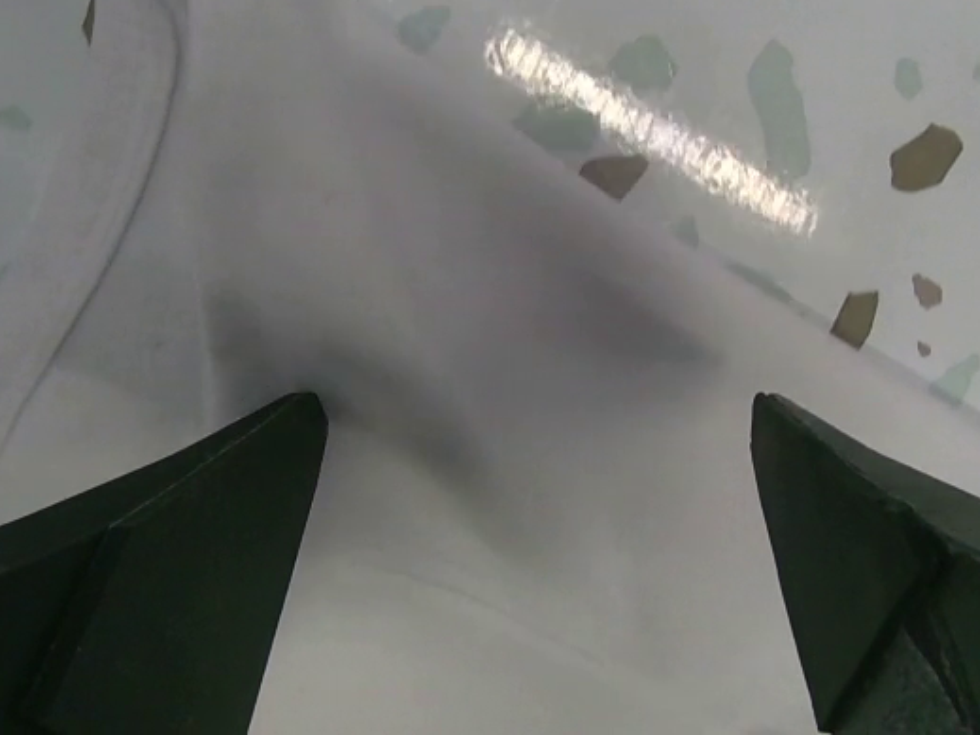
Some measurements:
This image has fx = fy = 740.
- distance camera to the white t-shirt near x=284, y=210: 6 inches.
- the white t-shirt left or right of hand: Left.
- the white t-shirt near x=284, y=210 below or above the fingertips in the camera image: Above.
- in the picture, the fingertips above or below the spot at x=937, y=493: Above.
